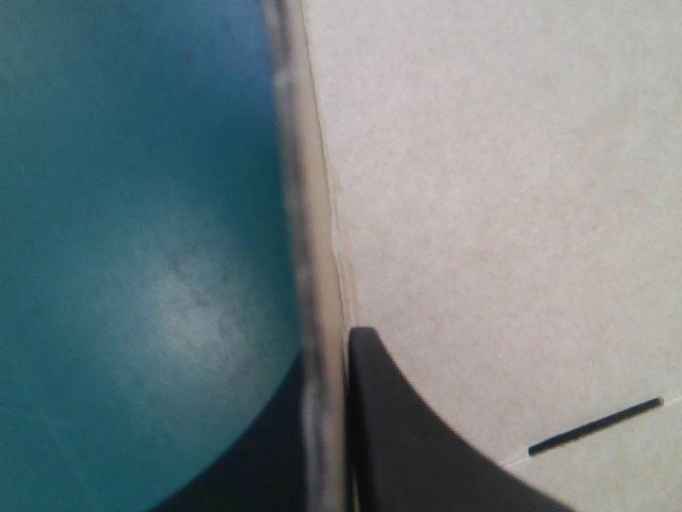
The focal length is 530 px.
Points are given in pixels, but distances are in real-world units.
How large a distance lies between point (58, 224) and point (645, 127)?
22.8 cm

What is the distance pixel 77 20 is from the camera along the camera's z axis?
0.622ft

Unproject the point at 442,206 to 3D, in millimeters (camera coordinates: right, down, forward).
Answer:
(41, -9, 207)

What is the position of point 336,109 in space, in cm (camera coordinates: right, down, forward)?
(0.0, -4.5, 19.8)

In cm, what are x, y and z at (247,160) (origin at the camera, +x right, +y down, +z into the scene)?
(-3.5, -2.7, 20.4)

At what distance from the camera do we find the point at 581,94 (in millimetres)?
200

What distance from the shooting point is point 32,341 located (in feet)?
0.694

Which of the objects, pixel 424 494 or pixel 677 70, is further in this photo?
pixel 677 70

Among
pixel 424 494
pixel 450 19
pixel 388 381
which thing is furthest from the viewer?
pixel 450 19

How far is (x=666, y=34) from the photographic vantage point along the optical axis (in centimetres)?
19.7

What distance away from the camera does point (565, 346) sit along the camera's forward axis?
0.726 ft

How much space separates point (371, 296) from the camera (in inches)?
8.42

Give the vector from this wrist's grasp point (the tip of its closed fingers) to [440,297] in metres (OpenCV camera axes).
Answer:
(0.041, -0.004, 0.095)

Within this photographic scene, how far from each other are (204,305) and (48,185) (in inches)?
2.90

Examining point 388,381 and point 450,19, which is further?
point 450,19

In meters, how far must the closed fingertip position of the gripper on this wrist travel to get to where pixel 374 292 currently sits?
0.095

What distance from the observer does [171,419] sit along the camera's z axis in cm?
22.0

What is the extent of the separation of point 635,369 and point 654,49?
12.9 centimetres

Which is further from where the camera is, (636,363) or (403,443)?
(636,363)

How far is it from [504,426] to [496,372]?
2.5 cm

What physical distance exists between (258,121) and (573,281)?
0.141 metres

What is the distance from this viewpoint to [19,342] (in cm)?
21.1

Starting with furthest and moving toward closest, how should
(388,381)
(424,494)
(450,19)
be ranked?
1. (450,19)
2. (388,381)
3. (424,494)

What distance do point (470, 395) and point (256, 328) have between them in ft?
0.311

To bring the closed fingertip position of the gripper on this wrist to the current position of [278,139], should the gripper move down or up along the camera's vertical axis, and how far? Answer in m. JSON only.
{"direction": "up", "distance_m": 0.066}

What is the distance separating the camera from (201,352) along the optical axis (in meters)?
0.216

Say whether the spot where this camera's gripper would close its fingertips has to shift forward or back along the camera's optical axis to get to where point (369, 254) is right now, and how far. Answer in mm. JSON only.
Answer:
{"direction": "forward", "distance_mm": 90}
